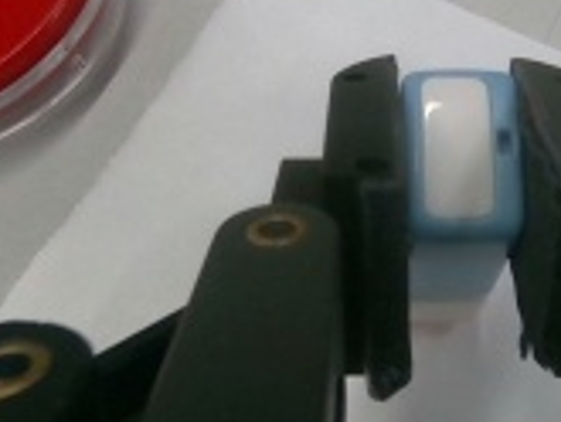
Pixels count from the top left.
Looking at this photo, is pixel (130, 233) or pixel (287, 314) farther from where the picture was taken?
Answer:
Pixel (130, 233)
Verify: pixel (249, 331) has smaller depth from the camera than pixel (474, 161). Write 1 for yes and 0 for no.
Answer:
1
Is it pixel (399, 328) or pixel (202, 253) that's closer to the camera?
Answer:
Pixel (399, 328)
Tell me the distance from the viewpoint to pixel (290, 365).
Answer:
About 0.062 m
